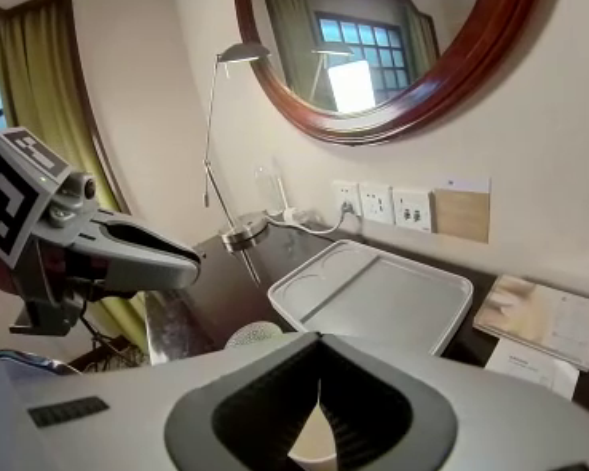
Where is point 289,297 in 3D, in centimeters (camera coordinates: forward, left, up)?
(46.3, 1.0, -12.1)

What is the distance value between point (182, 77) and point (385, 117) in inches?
50.91

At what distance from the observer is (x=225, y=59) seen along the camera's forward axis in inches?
16.51

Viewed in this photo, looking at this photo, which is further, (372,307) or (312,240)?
(312,240)

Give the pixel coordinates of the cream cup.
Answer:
(313, 443)

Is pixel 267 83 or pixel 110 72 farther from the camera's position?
pixel 110 72

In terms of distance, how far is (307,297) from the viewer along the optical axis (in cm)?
44.7

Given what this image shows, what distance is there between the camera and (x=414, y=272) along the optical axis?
1.351 feet

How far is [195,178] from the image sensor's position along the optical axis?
4.379 ft

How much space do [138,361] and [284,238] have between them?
148.1cm

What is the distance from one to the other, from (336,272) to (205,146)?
118.7 cm

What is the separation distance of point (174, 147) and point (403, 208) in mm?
1259

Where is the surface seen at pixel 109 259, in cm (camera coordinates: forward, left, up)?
(15.6, 13.5, -2.0)

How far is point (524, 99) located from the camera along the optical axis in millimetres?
202

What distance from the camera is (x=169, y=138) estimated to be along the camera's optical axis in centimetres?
120.5

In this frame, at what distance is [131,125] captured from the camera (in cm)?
108.3

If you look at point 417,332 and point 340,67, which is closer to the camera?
point 417,332

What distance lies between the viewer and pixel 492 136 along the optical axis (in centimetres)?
26.3
